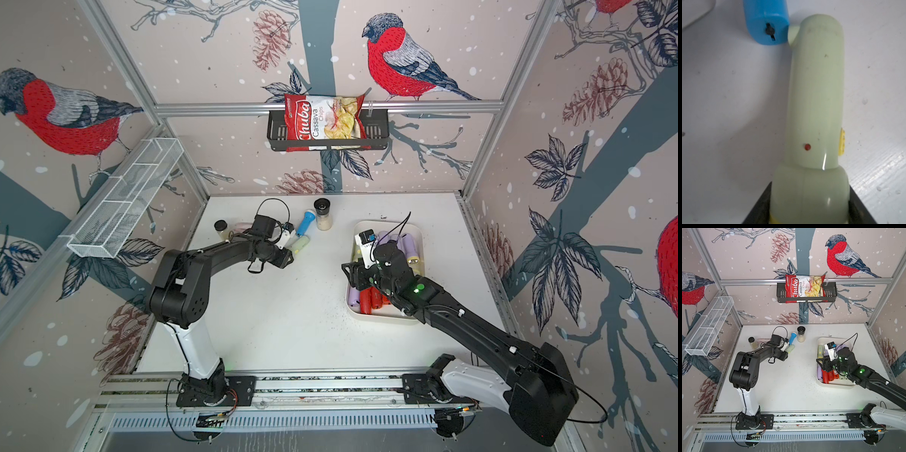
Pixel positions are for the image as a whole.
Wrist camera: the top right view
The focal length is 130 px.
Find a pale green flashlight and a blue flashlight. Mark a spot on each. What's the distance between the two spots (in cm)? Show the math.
Pale green flashlight: pixel (815, 90), depth ≈ 7.7 cm
Blue flashlight: pixel (766, 22), depth ≈ 8.5 cm
Difference in the image plane ≈ 5.4 cm
Depth difference = 8.5 - 7.7 = 0.8 cm
Total distance = sqrt(difference in the image plane^2 + depth difference^2) = sqrt(5.4^2 + 0.8^2) = 5.5 cm
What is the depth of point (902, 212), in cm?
11.6
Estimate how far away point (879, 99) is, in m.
0.115
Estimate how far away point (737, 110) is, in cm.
10.9
